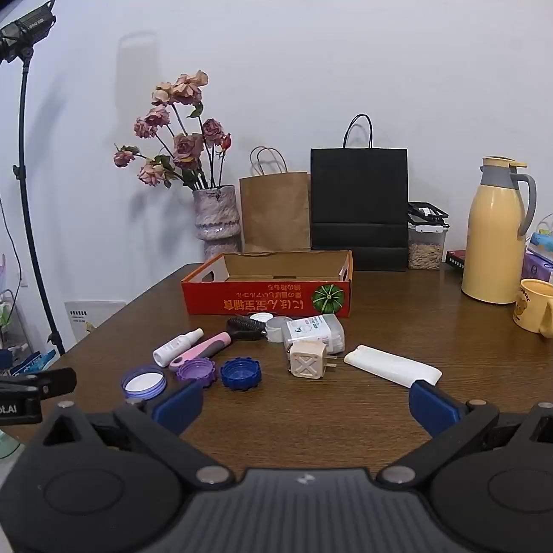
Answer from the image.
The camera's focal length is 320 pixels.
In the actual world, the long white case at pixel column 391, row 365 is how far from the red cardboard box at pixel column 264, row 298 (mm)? ~274mm
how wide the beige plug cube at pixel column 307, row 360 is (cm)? ~5cm
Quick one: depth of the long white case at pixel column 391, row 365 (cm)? ~40cm
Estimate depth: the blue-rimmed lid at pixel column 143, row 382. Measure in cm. ~40cm
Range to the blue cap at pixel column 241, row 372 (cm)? ~40cm
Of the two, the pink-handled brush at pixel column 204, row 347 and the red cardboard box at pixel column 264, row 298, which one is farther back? the red cardboard box
